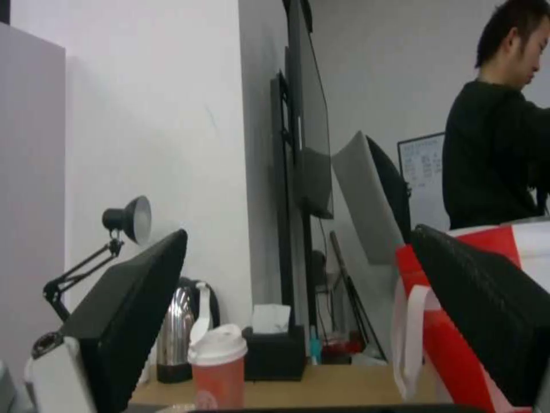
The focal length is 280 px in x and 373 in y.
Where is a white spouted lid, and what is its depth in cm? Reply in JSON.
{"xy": [222, 346], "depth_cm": 39.4}
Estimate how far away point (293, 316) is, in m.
1.043
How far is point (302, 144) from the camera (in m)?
0.888
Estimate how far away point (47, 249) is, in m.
1.146
